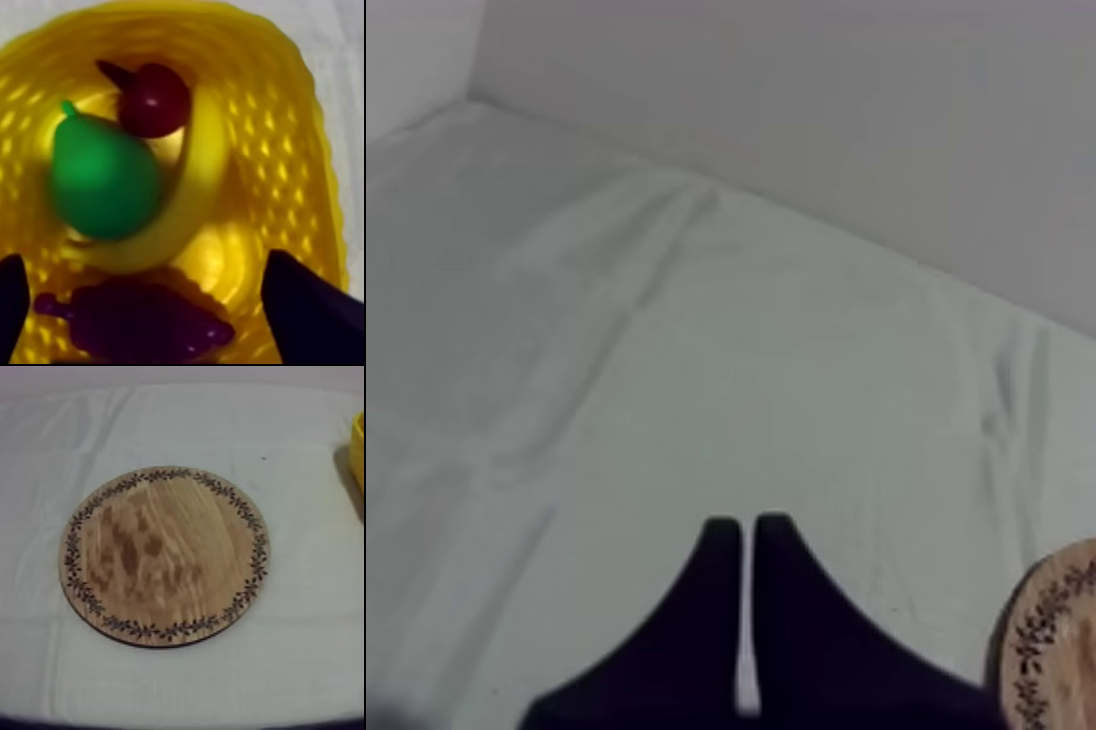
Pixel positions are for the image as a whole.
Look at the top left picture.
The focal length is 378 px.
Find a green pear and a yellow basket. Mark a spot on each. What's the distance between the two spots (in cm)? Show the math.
Green pear: pixel (102, 178), depth: about 20.1 cm
Yellow basket: pixel (309, 145), depth: about 17.5 cm
Offset across the image: about 10.5 cm
Depth offset = 20.1 - 17.5 = 2.6 cm
Distance = sqrt(offset across the image^2 + depth offset^2) = sqrt(10.5^2 + 2.6^2) = 10.8 cm
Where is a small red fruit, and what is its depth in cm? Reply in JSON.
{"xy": [156, 100], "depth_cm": 21.0}
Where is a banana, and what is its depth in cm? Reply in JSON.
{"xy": [187, 197], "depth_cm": 23.1}
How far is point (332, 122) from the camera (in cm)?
26.7
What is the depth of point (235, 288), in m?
0.27
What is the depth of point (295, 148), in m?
0.19
